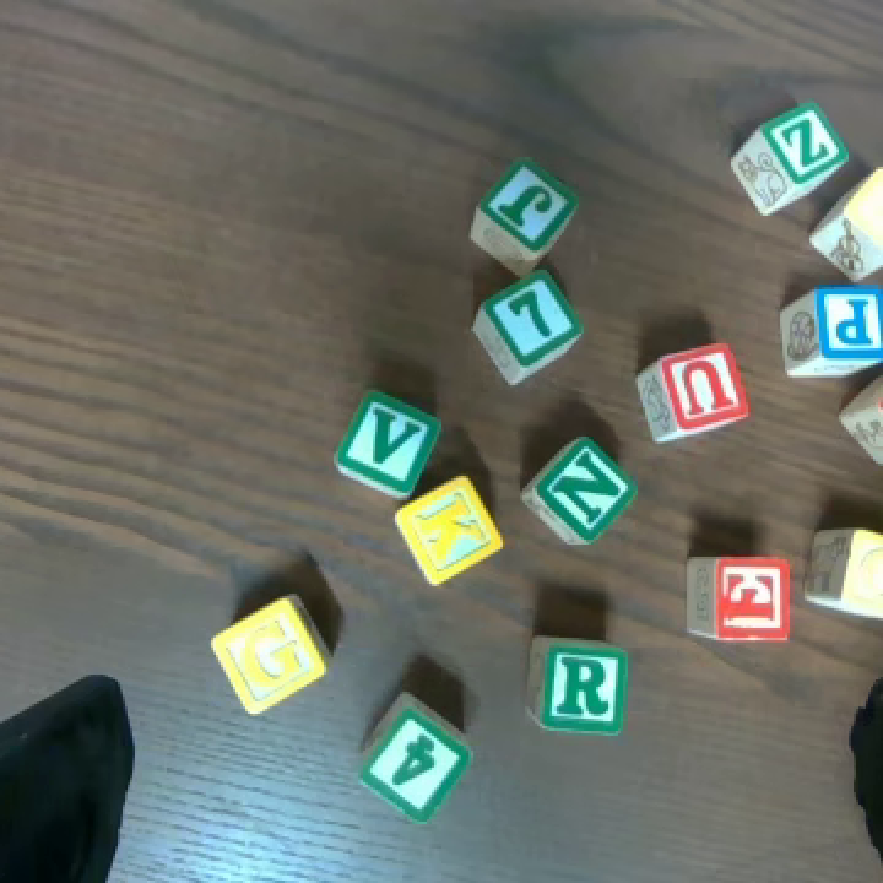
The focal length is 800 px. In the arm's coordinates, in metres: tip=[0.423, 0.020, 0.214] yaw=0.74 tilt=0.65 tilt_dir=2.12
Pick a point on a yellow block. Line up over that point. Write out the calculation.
Yellow block: pixel (445, 523)
Going straight down, the gripper lands at: (401, 627)
Offset right in the picture ≈ 0.014 m
Offset up in the picture ≈ 0.037 m
Picture right, in the arm's axes = (cos(yaw), sin(yaw)) = (cos(0.74), sin(0.74)) = (0.738, 0.674)
Picture up, in the arm's axes = (-sin(yaw), cos(yaw)) = (-0.674, 0.738)
Move = offset right × picture right + offset up × picture up = 0.014 × (0.738, 0.674) + 0.037 × (-0.674, 0.738) = (-0.015, 0.037) m
New position = tip + move = (0.423, 0.020) + (-0.015, 0.037) = (0.408, 0.057) m
Length of the move = √((-0.015)² + 0.037²) = 0.040 m
Lined up before the move (within 0.02 m)? 0.040 ≥ 0.02, so no
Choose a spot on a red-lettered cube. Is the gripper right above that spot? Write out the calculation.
Red-lettered cube: pixel (690, 383)
Going straight down, the gripper lands at: (401, 627)
Offset right in the picture ≈ 0.107 m
Offset up in the picture ≈ 0.093 m
Picture right, in the arm's axes = (cos(yaw), sin(yaw)) = (cos(0.74), sin(0.74)) = (0.738, 0.674)
Picture up, in the arm's axes = (-sin(yaw), cos(yaw)) = (-0.674, 0.738)
Move = offset right × picture right + offset up × picture up = 0.107 × (0.738, 0.674) + 0.093 × (-0.674, 0.738) = (0.016, 0.141) m
New position = tip + move = (0.423, 0.020) + (0.016, 0.141) = (0.439, 0.161) m
Length of the move = √(0.016² + 0.141²) = 0.142 m
Lined up (within 0.02 m)? 0.142 ≥ 0.02, so no
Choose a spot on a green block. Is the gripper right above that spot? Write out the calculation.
Green block: pixel (391, 440)
Going straight down, the gripper lands at: (401, 627)
Offset right in the picture ≈ -0.007 m
Offset up in the picture ≈ 0.067 m
Picture right, in the arm's axes = (cos(yaw), sin(yaw)) = (cos(0.74), sin(0.74)) = (0.738, 0.674)
Picture up, in the arm's axes = (-sin(yaw), cos(yaw)) = (-0.674, 0.738)
Move = offset right × picture right + offset up × picture up = -0.007 × (0.738, 0.674) + 0.067 × (-0.674, 0.738) = (-0.050, 0.045) m
New position = tip + move = (0.423, 0.020) + (-0.050, 0.045) = (0.373, 0.065) m
Length of the move = √((-0.050)² + 0.045²) = 0.067 m
Lined up (within 0.02 m)? 0.067 ≥ 0.02, so no
